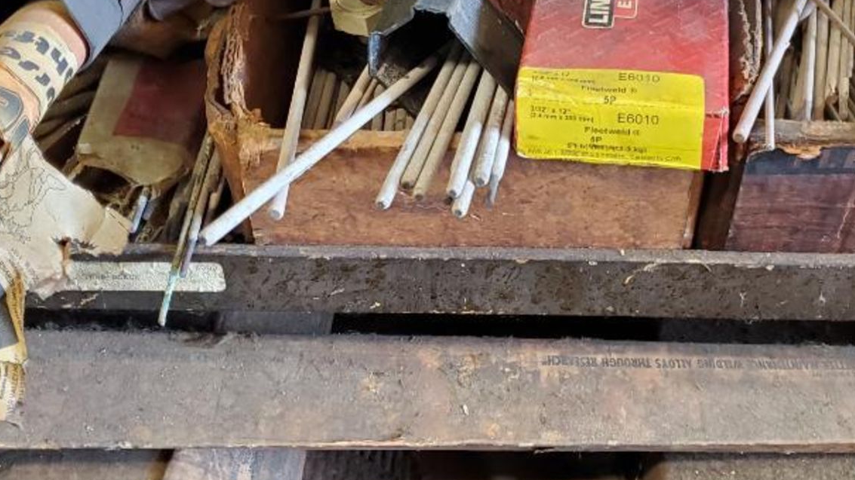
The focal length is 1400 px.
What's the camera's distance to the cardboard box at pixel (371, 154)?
approx. 56.1 centimeters
